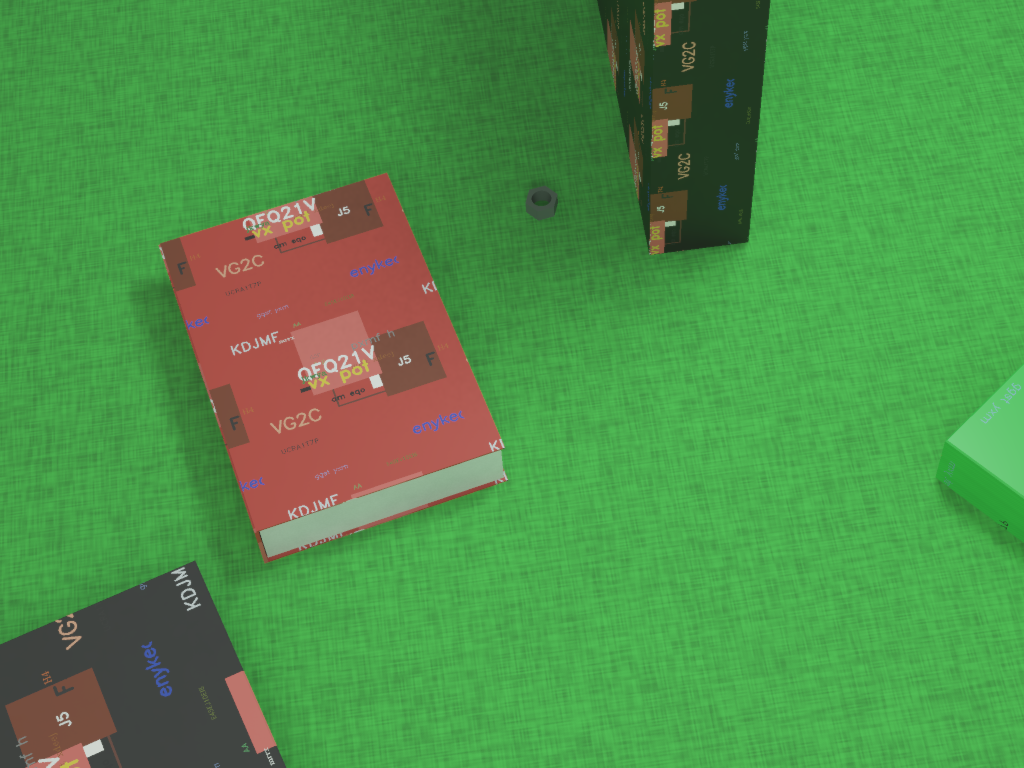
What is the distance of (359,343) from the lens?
3.247 ft

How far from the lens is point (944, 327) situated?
40.04 inches

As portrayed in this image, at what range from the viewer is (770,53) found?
1128 mm

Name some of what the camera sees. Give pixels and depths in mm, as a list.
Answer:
- book [331,367]: 982 mm

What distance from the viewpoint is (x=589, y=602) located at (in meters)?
0.939

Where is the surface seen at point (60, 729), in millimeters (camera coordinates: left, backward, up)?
(205, -880, -157)

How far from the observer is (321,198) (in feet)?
3.421

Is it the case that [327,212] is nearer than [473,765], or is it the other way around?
[473,765]

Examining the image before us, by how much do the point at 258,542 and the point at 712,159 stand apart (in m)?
0.300

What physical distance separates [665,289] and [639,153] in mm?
74

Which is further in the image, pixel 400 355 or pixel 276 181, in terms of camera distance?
pixel 276 181

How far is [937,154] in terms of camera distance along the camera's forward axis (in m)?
1.081

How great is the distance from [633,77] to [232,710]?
1.272ft

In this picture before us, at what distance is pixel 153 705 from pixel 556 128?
412 mm

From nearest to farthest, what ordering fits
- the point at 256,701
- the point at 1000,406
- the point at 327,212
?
1. the point at 256,701
2. the point at 1000,406
3. the point at 327,212

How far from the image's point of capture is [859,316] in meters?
1.024

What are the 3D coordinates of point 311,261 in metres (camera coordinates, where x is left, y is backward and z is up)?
(0.106, -1.020, 0.064)

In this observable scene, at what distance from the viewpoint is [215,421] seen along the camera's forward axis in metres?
1.007
